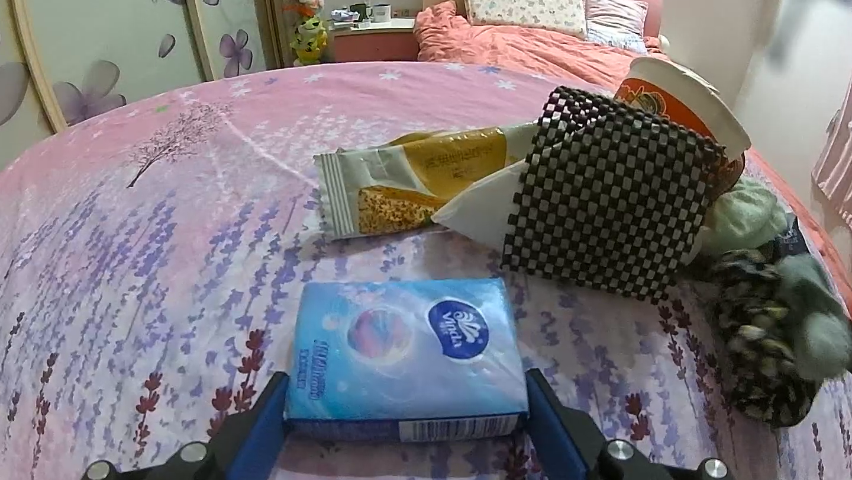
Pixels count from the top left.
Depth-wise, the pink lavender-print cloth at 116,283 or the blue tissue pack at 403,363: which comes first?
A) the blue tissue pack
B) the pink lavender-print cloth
A
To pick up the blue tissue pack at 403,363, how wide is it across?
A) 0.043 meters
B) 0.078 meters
B
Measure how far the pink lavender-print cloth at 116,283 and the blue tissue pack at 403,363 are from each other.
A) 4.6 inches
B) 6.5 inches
B
